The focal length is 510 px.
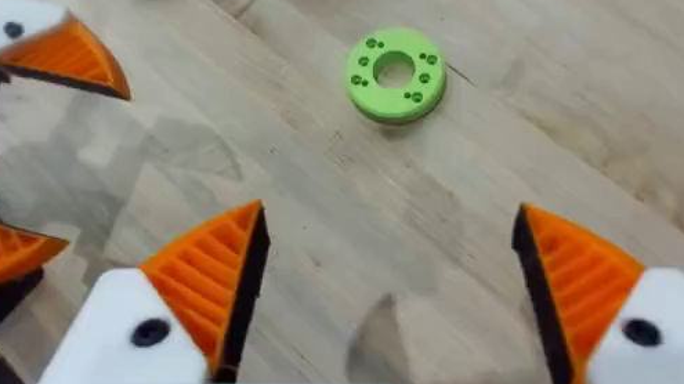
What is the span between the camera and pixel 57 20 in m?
0.316

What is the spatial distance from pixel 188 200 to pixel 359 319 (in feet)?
0.619

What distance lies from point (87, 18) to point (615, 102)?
1.718 feet

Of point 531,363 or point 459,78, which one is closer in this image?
point 531,363

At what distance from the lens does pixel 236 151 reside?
0.473 meters

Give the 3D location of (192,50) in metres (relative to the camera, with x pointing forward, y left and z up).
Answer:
(0.513, 0.146, 0.139)

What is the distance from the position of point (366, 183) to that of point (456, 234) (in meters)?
0.089

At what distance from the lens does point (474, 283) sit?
1.310 feet

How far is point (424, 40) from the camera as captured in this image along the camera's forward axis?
0.447 m

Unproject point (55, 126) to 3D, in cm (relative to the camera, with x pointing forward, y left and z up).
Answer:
(51.7, 27.6, 6.4)

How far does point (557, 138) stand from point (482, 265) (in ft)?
0.421

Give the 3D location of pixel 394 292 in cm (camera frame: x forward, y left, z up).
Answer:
(41.0, -4.3, -8.2)

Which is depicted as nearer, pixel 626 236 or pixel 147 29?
pixel 626 236

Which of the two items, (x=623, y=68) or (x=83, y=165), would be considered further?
(x=83, y=165)

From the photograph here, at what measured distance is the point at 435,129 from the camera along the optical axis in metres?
0.443

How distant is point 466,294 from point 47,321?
36.1 cm

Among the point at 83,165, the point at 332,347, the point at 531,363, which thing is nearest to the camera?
the point at 531,363

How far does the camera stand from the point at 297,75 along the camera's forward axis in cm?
48.3

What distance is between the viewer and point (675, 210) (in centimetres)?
38.5

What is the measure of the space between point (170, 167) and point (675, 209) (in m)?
0.436

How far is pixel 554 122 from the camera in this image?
42.4 centimetres

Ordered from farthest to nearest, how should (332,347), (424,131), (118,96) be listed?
(424,131) → (332,347) → (118,96)

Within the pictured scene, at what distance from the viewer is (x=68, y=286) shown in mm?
466
